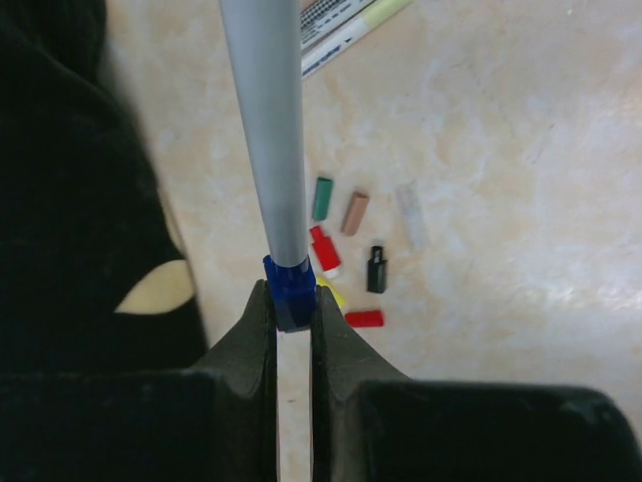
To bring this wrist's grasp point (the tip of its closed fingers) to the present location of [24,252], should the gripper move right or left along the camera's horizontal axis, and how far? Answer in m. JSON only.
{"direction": "left", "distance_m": 0.206}

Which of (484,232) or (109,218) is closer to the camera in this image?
(484,232)

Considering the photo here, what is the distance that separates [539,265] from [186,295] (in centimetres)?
28.5

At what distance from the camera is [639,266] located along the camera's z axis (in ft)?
0.825

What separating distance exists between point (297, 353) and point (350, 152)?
0.226 metres

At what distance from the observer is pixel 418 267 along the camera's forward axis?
30.7cm

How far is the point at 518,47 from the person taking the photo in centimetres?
24.4

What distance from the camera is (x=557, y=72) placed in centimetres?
24.0

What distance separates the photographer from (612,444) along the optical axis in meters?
0.033

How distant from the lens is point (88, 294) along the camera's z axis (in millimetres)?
330

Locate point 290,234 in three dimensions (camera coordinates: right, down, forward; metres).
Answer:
(-0.007, -0.001, 0.097)

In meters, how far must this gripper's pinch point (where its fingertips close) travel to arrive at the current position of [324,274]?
0.191

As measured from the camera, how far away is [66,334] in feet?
1.056

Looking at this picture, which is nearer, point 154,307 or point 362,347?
point 362,347

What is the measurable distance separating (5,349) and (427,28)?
1.192 ft

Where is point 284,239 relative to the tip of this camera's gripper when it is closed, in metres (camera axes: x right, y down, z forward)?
(0.000, -0.020, -0.050)

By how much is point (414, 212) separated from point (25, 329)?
0.294 metres

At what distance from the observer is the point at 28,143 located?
294mm

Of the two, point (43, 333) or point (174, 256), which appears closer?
point (43, 333)

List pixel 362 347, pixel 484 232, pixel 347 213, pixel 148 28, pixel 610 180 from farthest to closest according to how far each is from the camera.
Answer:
pixel 148 28 > pixel 347 213 > pixel 484 232 > pixel 610 180 > pixel 362 347

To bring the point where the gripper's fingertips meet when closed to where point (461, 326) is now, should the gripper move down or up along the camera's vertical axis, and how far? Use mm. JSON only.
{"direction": "down", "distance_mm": 40}

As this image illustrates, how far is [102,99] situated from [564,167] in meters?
0.329

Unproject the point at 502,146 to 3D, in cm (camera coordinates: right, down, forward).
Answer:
(10.7, -5.6, 26.2)

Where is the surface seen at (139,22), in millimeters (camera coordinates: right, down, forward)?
(-149, -179, 346)

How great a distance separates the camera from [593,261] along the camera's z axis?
0.854 ft

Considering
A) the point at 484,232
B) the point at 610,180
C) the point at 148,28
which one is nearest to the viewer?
the point at 610,180

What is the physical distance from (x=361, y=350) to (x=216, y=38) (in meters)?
0.303
